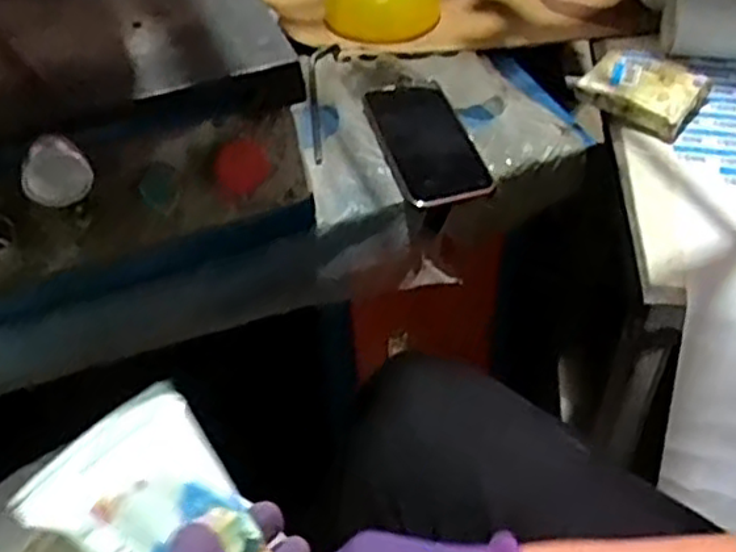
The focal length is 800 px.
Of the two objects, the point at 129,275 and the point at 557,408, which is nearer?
the point at 129,275

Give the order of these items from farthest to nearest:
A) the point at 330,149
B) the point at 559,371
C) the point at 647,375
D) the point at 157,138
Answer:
the point at 559,371 → the point at 330,149 → the point at 647,375 → the point at 157,138

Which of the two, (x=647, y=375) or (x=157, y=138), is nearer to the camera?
(x=157, y=138)

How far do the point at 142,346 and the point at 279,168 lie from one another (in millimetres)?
188

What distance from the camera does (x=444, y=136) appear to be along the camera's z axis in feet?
2.436

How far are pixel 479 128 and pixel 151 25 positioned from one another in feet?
1.012

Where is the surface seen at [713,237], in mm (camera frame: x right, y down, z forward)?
(269, -30, 618)

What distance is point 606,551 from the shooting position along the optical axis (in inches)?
16.22

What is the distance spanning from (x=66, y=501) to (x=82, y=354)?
1.167ft

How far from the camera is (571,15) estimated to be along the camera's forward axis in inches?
34.93

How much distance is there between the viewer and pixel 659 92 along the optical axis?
2.341 feet

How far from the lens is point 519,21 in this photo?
87.4 centimetres

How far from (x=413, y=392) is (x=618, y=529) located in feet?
0.475

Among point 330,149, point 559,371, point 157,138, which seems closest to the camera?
point 157,138

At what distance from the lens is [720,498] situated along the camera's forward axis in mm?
601

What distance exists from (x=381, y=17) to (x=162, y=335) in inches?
16.45

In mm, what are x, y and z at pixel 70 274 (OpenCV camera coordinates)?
(-226, -2, 615)

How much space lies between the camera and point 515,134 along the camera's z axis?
0.743 m

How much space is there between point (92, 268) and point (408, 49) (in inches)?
16.25

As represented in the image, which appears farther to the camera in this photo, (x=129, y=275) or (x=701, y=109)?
(x=701, y=109)

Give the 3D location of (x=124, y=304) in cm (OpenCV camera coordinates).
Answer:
(-19.4, 2.2, 64.5)

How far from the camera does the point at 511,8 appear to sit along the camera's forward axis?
0.899 meters

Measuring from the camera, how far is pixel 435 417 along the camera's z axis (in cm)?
48.6
